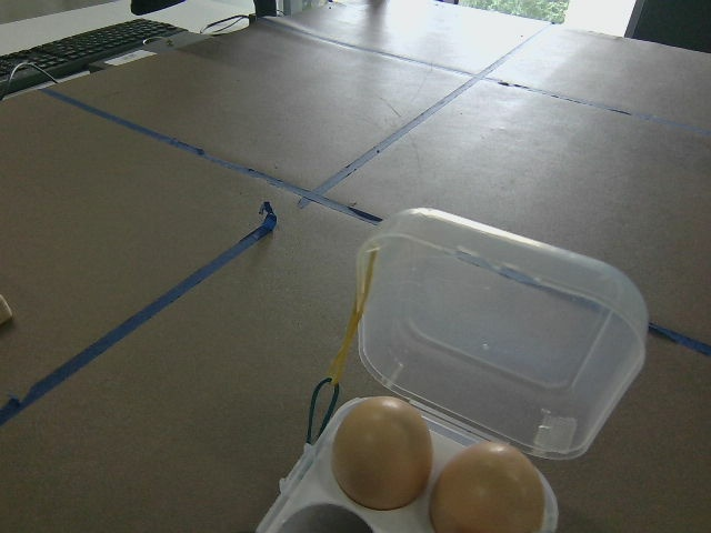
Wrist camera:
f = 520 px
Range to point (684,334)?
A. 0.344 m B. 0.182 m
A. 0.344 m

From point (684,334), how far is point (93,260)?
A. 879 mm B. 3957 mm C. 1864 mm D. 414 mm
D. 414 mm

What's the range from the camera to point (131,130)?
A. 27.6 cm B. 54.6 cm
B. 54.6 cm

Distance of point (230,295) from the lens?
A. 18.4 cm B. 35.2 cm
B. 35.2 cm

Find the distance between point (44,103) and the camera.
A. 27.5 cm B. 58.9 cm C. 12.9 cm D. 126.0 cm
B. 58.9 cm

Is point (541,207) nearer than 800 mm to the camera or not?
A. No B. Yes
B. Yes

